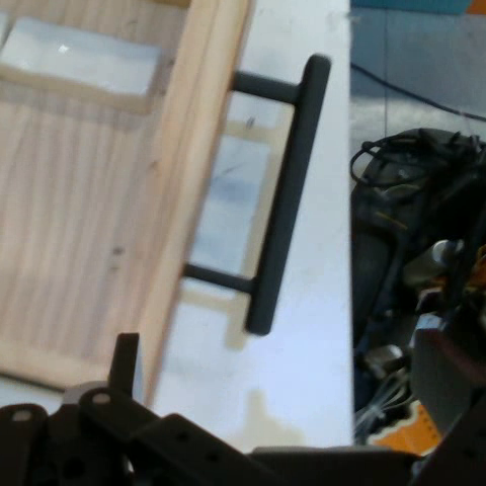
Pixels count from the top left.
Measured point to point, the handle at column 284, row 203 and the white block at column 5, row 46 are 0.22 meters apart.
Of the two, the white block and the handle, the farther is the white block.
Width-wise, the white block comes in at 0.05 meters.
The longest measurement of the white block is around 0.11 meters.
